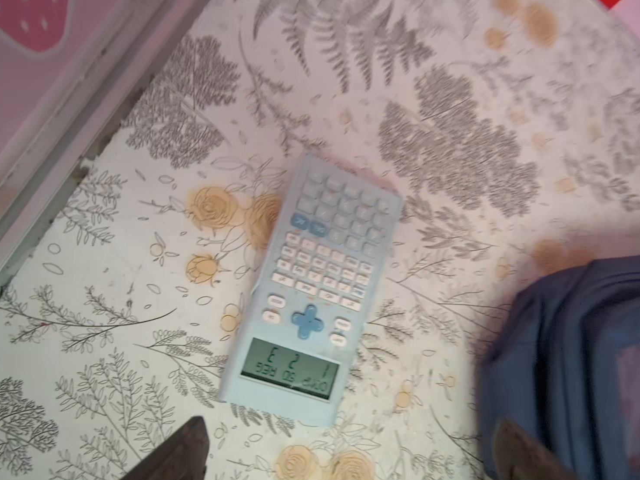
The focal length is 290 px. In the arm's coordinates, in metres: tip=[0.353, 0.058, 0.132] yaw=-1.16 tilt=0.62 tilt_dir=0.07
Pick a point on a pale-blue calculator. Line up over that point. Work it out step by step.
Pale-blue calculator: pixel (309, 291)
Where the gripper would land: (313, 365)
Gap right in the image ≈ -0.004 m
Gap up in the image ≈ 0.046 m
Image right, in the arm's axes = (cos(yaw), sin(yaw)) = (cos(-1.16), sin(-1.16)) = (0.399, -0.917)
Image up, in the arm's axes = (-sin(yaw), cos(yaw)) = (0.917, 0.399)
Move = gap right × image right + gap up × image up = -0.004 × (0.399, -0.917) + 0.046 × (0.917, 0.399) = (0.041, 0.022) m
New position = tip + move = (0.353, 0.058) + (0.041, 0.022) = (0.394, 0.080) m
Distance to move = √(0.041² + 0.022²) = 0.047 m
Lined up already (within 0.02 m)? 0.047 ≥ 0.02, so no
